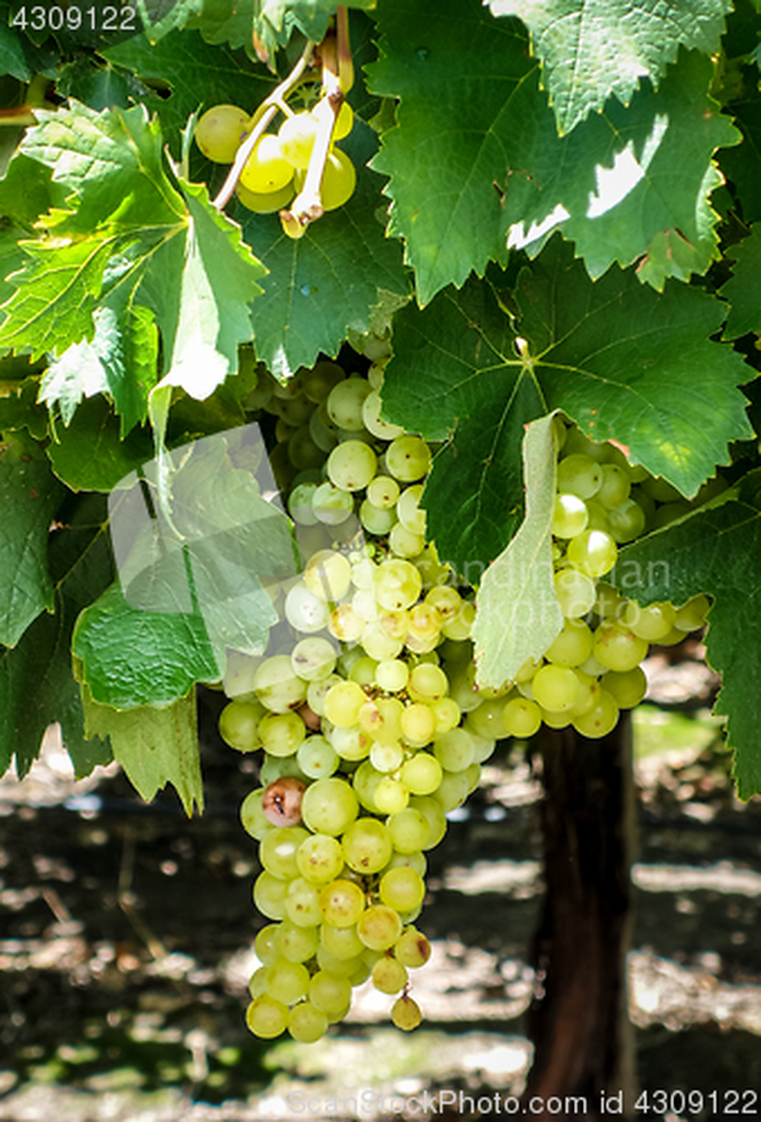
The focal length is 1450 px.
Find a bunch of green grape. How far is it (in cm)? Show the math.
Pixel: (402, 690)
Opposite edges: (295, 1033), (557, 427)
Apparent span = sqrt((557 - 295)**2 + (1033 - 427)**2) = 660 px
Real span ~ 24.1 cm
Distance from the camera = focal length * real span / apparent span = 1450 * 24.1 / 660 = 52.9 cm
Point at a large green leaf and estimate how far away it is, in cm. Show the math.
Pixel: (566, 371)
Opposite edges: (387, 416), (732, 353)
Apparent span = sqrt((732 - 387)**2 + (416 - 353)**2) = 351 px
Real span ~ 11.9 cm
Distance from the camera = focal length * real span / apparent span = 1450 * 11.9 / 351 = 49.2 cm
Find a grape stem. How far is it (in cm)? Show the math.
Pixel: (322, 140)
Opposite edges: (304, 225), (335, 37)
Apparent span = sqrt((335 - 304)**2 + (225 - 37)**2) = 191 px
Real span ~ 5.4 cm
Distance from the camera = focal length * real span / apparent span = 1450 * 5.4 / 191 = 41.0 cm
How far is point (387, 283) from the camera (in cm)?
47.7
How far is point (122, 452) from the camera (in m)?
0.489
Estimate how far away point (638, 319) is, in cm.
48.0
